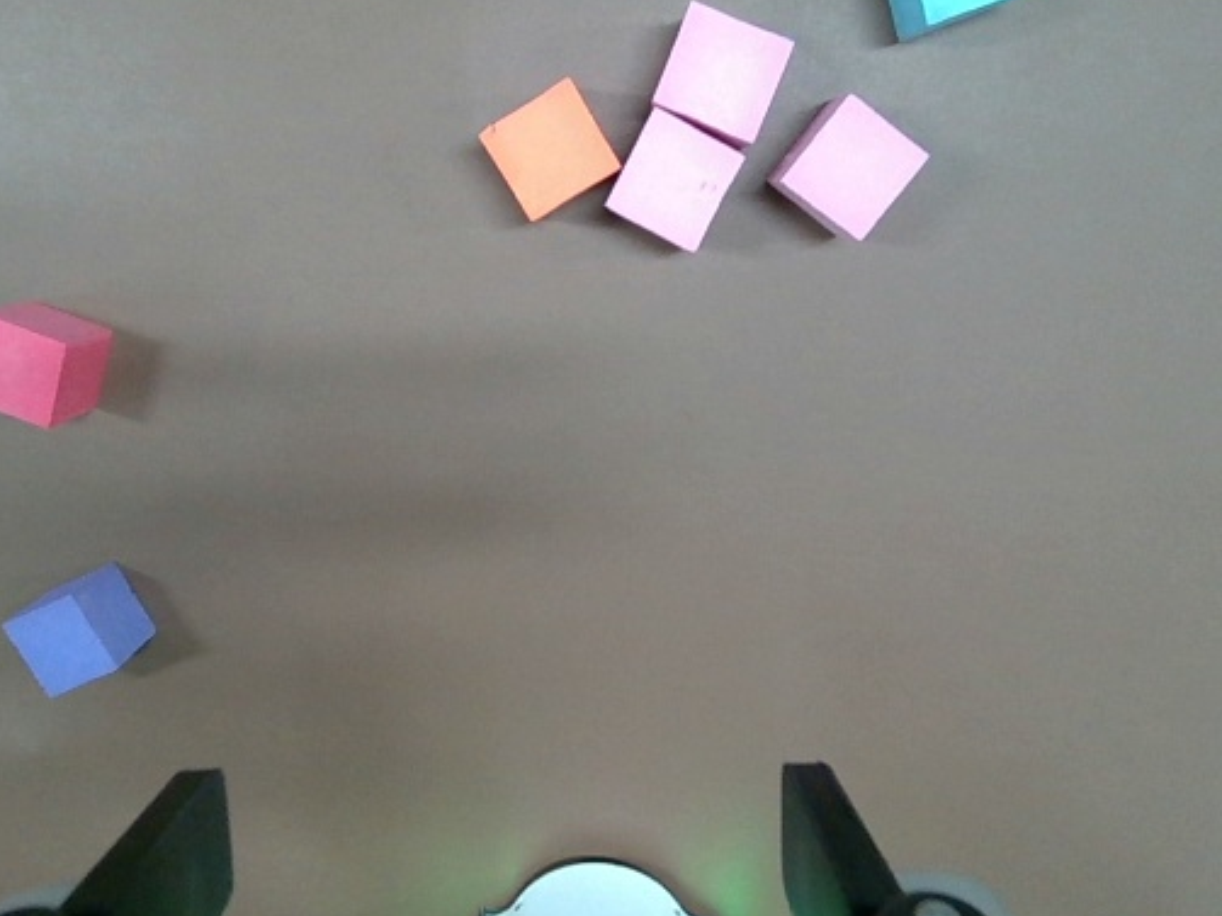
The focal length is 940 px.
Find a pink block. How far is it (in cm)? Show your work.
Location: (851, 161)
Opposite edges: (810, 216), (886, 121)
Apparent span = √((886 − 810)² + (216 − 121)²) = 122 px
True span ≈ 6.6 cm
Distance = focal length × true span ÷ apparent span = 940 × 6.6 ÷ 122 = 50.9 cm
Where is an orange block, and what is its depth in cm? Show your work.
Location: (550, 149)
Opposite edges: (503, 179), (597, 121)
Apparent span = √((597 − 503)² + (179 − 121)²) = 110 px
True span ≈ 6.3 cm
Distance = focal length × true span ÷ apparent span = 940 × 6.3 ÷ 110 = 53.8 cm
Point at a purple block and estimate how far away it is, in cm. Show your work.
Location: (722, 71)
Opposite edges: (701, 125), (743, 22)
Apparent span = √((743 − 701)² + (125 − 22)²) = 111 px
True span ≈ 5.9 cm
Distance = focal length × true span ÷ apparent span = 940 × 5.9 ÷ 111 = 50.0 cm
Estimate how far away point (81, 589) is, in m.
0.65
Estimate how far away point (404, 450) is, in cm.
65.5
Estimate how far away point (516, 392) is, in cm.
63.9
